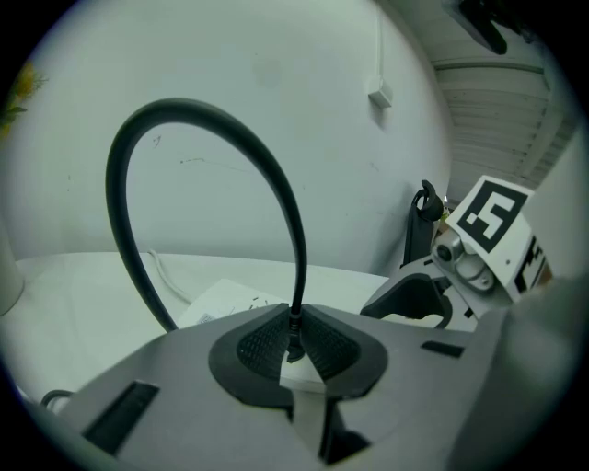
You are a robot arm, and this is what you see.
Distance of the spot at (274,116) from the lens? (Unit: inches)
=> 9.5
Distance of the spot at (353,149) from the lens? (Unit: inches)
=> 14.1
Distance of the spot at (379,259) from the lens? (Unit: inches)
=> 26.5
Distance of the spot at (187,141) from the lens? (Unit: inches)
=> 7.5
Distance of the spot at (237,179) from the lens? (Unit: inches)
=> 10.3
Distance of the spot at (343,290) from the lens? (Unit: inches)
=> 10.9
